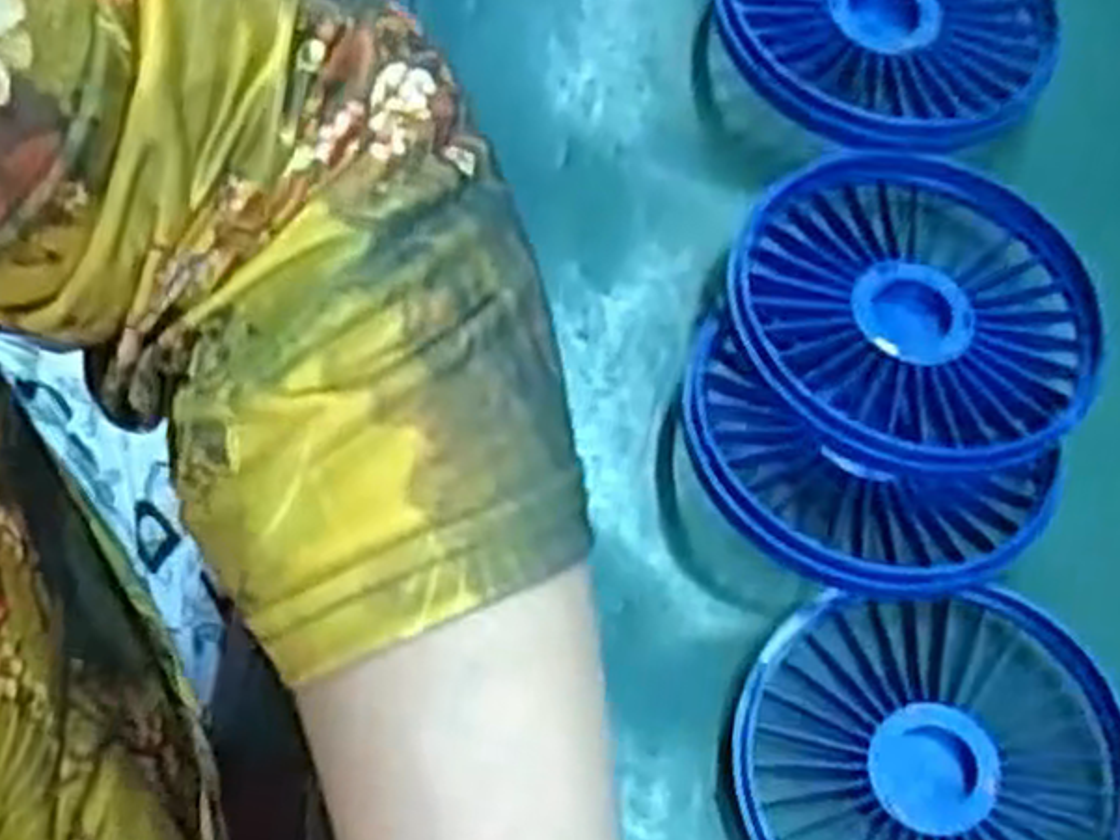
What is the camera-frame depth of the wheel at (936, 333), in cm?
35.1
